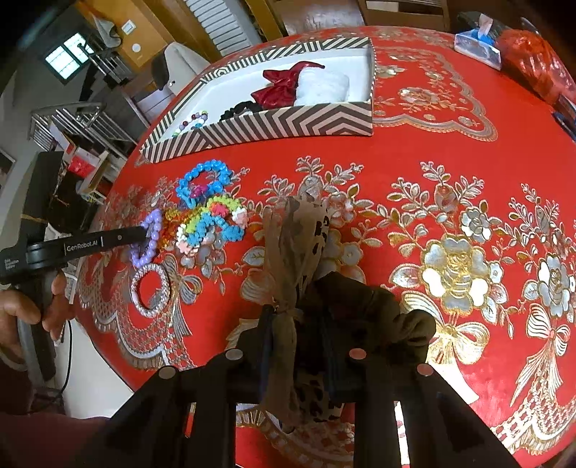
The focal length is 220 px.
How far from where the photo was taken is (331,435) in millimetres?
100

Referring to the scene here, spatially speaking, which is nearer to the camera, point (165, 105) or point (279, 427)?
point (279, 427)

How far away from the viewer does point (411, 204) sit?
134 mm

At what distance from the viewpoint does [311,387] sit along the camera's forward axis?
0.09 meters

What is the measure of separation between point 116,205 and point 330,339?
415 millimetres

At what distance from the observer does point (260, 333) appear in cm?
8.5

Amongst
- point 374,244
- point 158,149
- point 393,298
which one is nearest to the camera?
point 393,298

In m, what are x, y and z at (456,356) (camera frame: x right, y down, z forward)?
(0.097, 0.058, 0.093)

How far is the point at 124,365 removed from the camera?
0.561ft

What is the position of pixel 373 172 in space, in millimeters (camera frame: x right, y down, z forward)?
(63, -63, 153)

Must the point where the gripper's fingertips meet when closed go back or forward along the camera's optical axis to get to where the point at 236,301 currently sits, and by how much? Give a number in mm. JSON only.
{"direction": "forward", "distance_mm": 23}

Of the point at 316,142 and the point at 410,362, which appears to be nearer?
the point at 410,362

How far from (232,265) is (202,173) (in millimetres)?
127

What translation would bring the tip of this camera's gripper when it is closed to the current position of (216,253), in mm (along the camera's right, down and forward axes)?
(-61, -38, 44)

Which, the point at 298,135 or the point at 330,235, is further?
the point at 298,135

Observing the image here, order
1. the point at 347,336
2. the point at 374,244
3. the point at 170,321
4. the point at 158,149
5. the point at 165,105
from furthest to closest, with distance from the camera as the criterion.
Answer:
the point at 165,105, the point at 158,149, the point at 170,321, the point at 374,244, the point at 347,336

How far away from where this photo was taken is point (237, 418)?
0.395 ft

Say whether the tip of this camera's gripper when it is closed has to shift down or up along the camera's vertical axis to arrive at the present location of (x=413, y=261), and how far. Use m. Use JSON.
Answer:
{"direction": "up", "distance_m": 0.033}

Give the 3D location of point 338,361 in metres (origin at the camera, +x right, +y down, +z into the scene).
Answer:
(0.016, 0.036, 0.069)

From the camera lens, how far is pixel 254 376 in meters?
0.07

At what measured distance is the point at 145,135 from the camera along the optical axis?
393mm

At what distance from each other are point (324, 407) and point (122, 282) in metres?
0.26

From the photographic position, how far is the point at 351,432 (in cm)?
9.7

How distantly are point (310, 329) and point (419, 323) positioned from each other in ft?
0.18

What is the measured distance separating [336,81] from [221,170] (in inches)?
5.57

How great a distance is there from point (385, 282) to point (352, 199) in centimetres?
6.3

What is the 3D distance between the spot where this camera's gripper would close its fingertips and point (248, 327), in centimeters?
3.4
